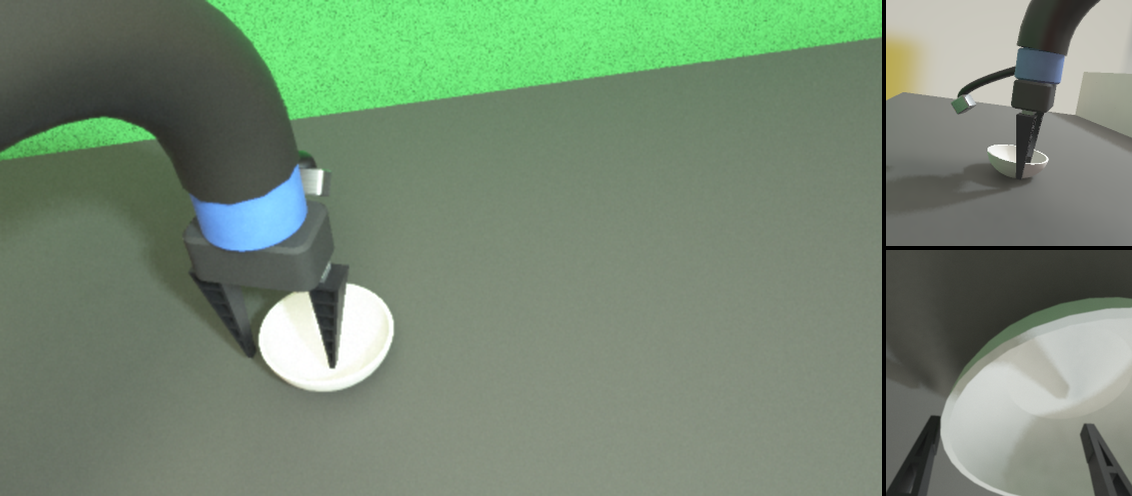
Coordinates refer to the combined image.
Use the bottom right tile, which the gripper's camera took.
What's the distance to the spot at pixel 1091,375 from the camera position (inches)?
5.2 inches
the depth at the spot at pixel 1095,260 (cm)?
10.1 centimetres
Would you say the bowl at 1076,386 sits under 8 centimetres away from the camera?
nope
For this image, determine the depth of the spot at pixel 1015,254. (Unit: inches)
3.9 inches
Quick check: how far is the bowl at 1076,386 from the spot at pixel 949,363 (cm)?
6.1 centimetres
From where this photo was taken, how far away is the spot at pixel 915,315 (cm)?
11.1 centimetres
